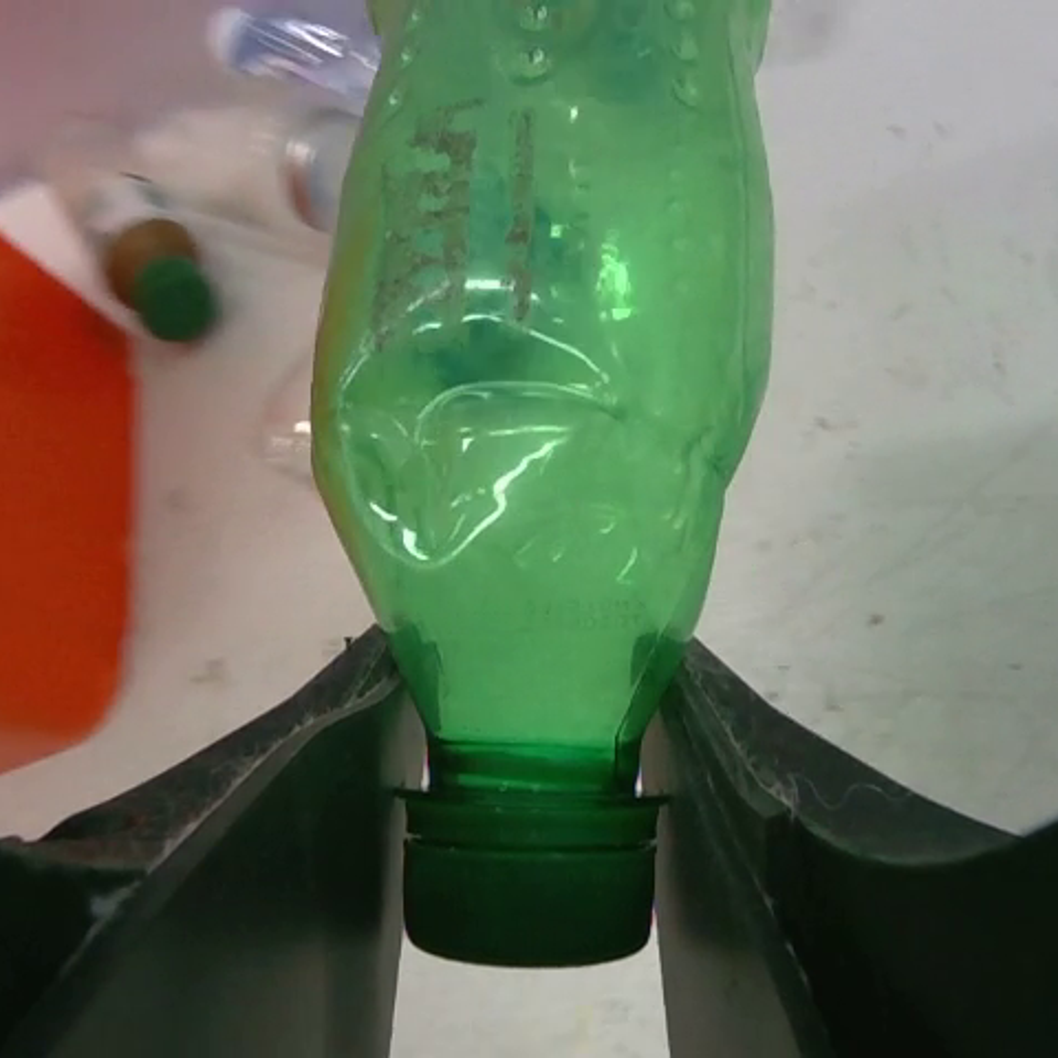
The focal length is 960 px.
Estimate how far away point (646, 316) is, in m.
0.105
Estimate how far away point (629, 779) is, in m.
0.112
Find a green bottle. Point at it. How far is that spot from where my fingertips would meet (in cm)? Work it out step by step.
Where the fingertips would meet: at (531, 645), depth ≈ 14.9 cm
Green bottle: at (547, 325), depth ≈ 10.3 cm
Forward = object depth − fingertip depth = 10.3 − 14.9 = -4.6 cm
Right of the fingertips ≈ 0.3 cm
Down from the fingertips ≈ -4.0 cm
Total distance = √(forward² + right² + down²) = √((-4.6)² + 0.3² + (-4.0)²) = 6.1 cm
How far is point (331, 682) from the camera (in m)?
0.115
